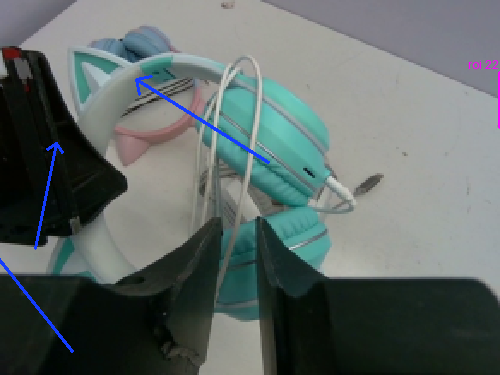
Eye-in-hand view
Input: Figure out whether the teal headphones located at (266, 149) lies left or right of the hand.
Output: right
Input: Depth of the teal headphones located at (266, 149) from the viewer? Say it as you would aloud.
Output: seventeen centimetres
